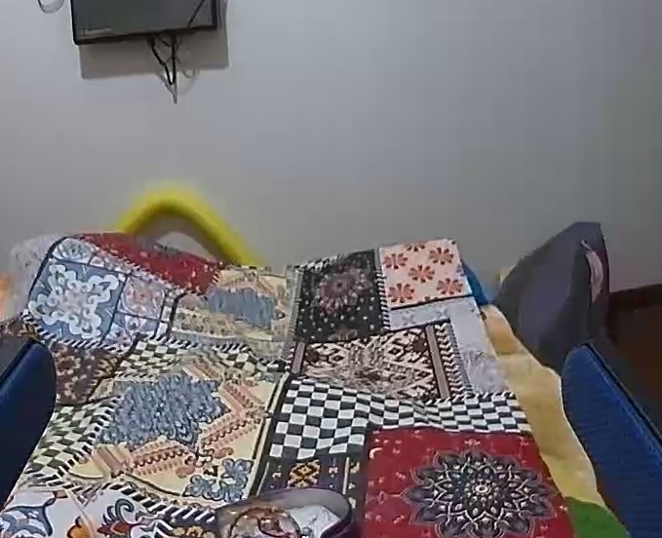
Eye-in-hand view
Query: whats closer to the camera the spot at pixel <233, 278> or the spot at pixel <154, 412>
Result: the spot at pixel <154, 412>
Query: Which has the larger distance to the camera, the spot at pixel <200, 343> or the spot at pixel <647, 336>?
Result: the spot at pixel <647, 336>
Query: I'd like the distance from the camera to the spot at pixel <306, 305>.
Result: 0.959 m
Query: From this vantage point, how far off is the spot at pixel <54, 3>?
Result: 1.393 m
